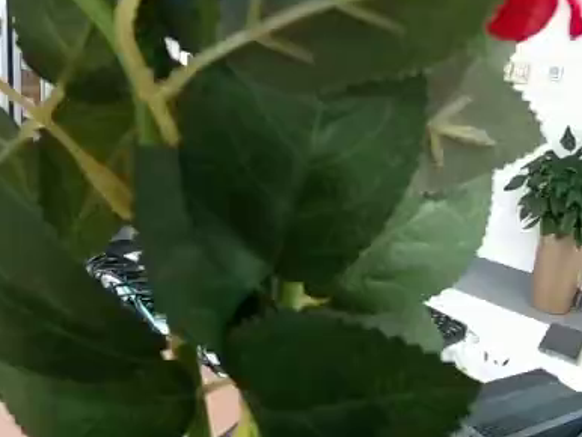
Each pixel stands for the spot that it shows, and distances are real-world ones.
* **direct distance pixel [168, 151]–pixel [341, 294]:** 31 millimetres
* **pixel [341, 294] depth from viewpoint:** 83 millimetres
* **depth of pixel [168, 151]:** 70 millimetres
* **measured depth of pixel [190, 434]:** 91 millimetres
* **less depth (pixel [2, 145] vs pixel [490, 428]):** Pixel [2, 145]
